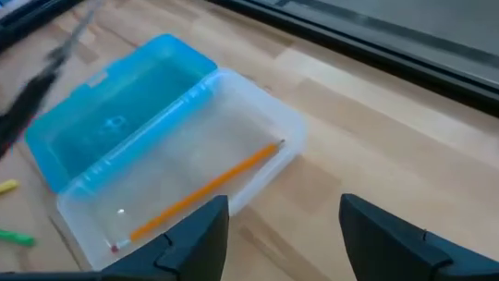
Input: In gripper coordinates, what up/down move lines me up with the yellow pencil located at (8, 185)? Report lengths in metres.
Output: down by 0.09 m
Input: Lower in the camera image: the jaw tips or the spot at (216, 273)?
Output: the spot at (216, 273)
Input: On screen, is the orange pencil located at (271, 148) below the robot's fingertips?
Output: no
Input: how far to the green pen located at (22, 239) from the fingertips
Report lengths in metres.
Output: 0.32 m
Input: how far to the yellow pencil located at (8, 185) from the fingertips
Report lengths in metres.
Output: 0.38 m
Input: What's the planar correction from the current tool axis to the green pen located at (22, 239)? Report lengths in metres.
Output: left by 0.25 m; down by 0.12 m
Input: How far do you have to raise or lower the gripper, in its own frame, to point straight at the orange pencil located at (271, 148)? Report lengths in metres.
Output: down by 0.04 m
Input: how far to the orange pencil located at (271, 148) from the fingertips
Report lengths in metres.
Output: 0.20 m
